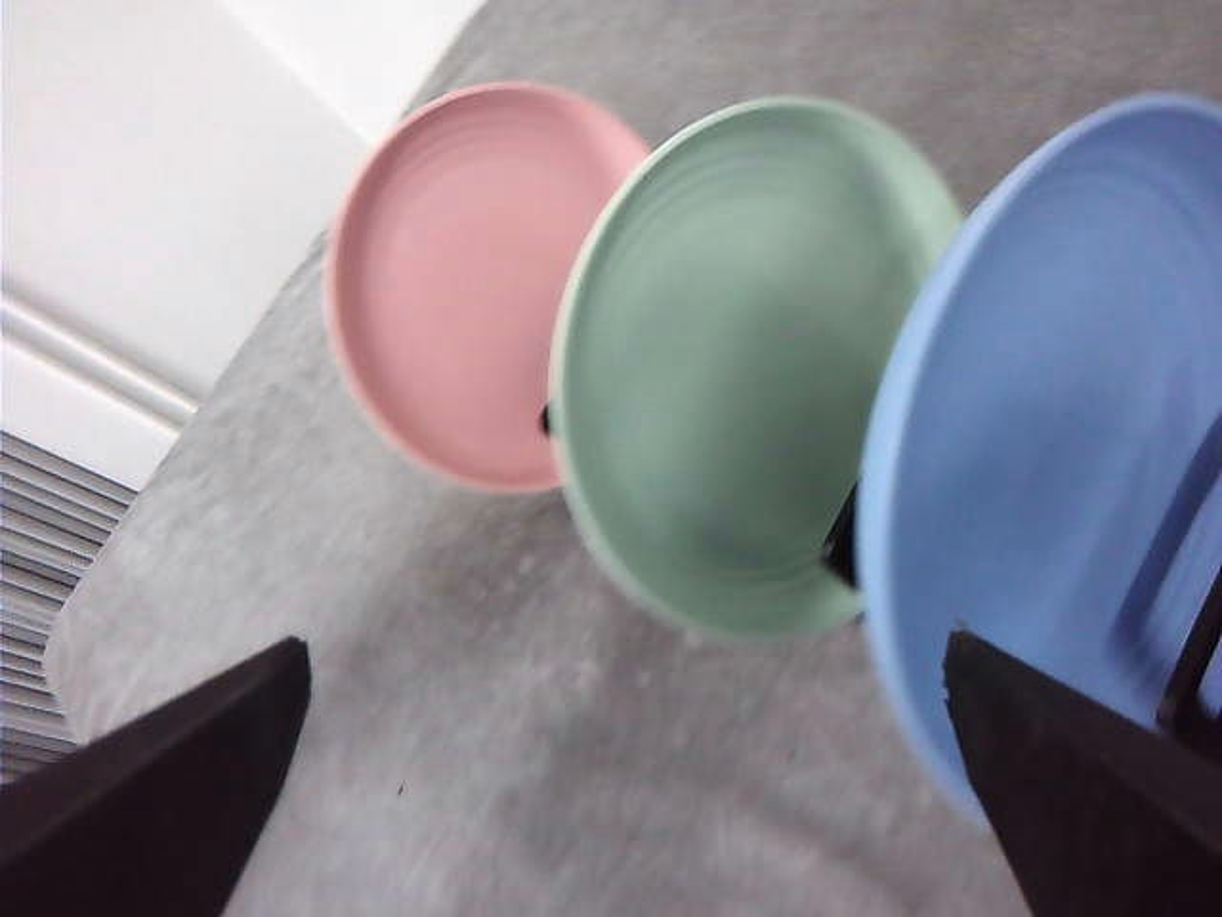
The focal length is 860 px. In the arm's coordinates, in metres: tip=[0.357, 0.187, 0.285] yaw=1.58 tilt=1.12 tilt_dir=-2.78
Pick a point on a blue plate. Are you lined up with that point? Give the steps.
Blue plate: at (1070, 440)
Spot straight below the gripper: (1046, 915)
Offset right in the image: about 0.059 m
Offset up in the image: about 0.110 m
Image right, in the arm's axes = (cos(yaw), sin(yaw)) = (cos(1.58), sin(1.58)) = (-0.009, 1.000)
Image up, in the arm's axes = (-sin(yaw), cos(yaw)) = (-1.000, -0.009)
Move = offset right * image right + offset up * image up = 0.059 * (-0.009, 1.000) + 0.110 * (-1.000, -0.009) = (-0.111, 0.058) m
New position = tip + move = (0.357, 0.187) + (-0.111, 0.058) = (0.246, 0.245) m
Distance to move = sqrt((-0.111)^2 + 0.058^2) = 0.125 m
Lined up (within 0.02 m)? 0.125 >= 0.02, so no
